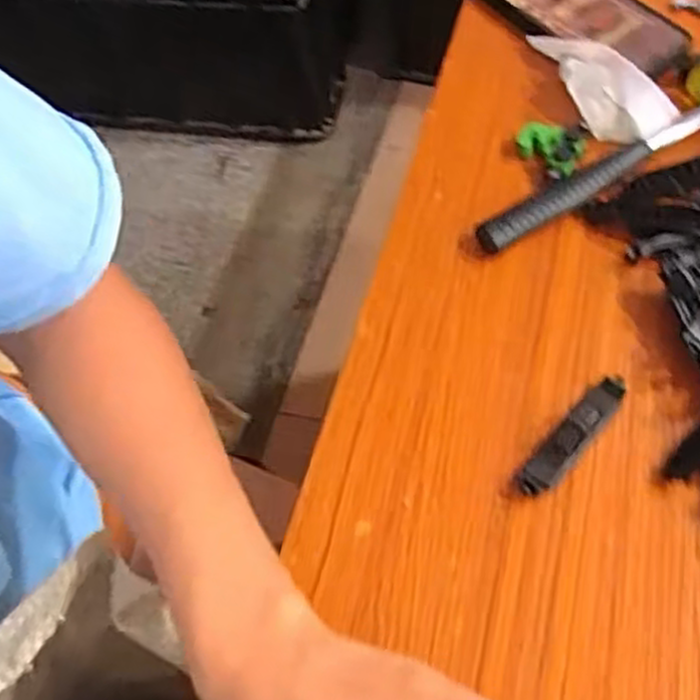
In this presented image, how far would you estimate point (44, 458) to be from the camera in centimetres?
52.9

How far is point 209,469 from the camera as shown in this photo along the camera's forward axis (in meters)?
0.366

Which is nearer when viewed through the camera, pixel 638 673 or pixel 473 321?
pixel 638 673

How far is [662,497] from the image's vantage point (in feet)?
1.181

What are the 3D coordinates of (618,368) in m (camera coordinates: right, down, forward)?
(0.148, 0.010, 0.395)

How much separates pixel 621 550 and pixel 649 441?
0.195 ft

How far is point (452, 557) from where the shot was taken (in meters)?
0.366

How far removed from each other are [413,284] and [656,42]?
0.920ft

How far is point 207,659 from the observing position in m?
0.319

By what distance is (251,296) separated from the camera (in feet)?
4.233

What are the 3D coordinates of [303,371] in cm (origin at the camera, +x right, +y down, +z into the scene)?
(-5.3, 2.7, 115.0)

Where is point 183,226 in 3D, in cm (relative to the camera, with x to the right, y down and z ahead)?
(-25.5, -20.8, 132.6)

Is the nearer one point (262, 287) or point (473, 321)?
point (473, 321)

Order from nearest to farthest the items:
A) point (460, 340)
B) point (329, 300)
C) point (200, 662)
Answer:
1. point (200, 662)
2. point (460, 340)
3. point (329, 300)

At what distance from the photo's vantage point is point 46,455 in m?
0.532

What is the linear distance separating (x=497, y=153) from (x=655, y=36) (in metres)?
0.172

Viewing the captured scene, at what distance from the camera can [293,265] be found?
4.222 feet

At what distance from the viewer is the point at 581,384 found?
0.395 m

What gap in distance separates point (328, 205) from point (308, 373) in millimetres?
305

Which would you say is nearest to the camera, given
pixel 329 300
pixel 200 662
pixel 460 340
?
pixel 200 662

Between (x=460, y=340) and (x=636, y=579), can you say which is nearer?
(x=636, y=579)

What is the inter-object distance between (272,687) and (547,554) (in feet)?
0.441

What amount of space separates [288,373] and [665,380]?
0.812 metres
